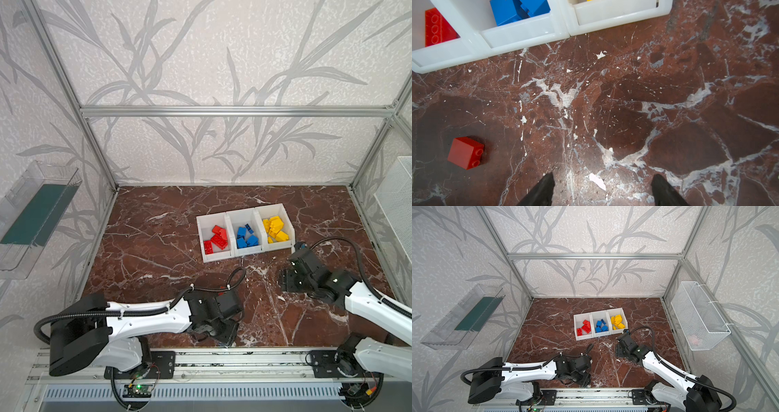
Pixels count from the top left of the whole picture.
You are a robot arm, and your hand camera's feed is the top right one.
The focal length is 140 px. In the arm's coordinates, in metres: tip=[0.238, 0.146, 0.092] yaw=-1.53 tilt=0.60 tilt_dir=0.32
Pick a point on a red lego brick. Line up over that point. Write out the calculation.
Red lego brick: at (466, 153)
Spot straight below the gripper: (612, 150)
Gap right in the image ≈ -0.206 m
Gap up in the image ≈ -0.007 m
Image right, in the arm's axes = (cos(yaw), sin(yaw)) = (cos(-1.53), sin(-1.53)) = (0.041, -0.999)
Image up, in the arm's axes = (-sin(yaw), cos(yaw)) = (0.999, 0.041)
Move = gap right × image right + gap up × image up = -0.206 × (0.041, -0.999) + (-0.007) × (0.999, 0.041) = (-0.015, 0.206) m
Goal = tip + move = (0.238, 0.146) + (-0.015, 0.206) = (0.223, 0.352) m
Length of the move = √((-0.015)² + 0.206²) = 0.207 m
Already lined up (within 0.02 m)? 0.207 ≥ 0.02, so no
